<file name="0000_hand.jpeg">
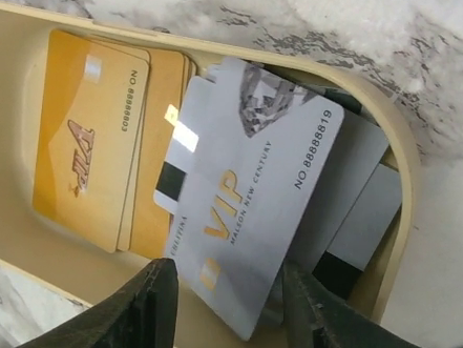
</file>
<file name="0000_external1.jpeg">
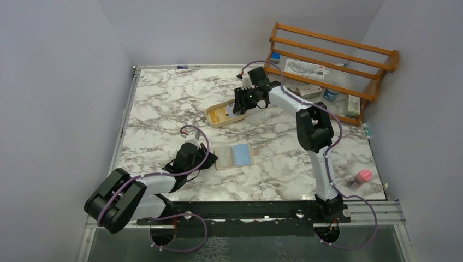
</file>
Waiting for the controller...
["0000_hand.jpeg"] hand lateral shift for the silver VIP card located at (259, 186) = right: 1.1 cm
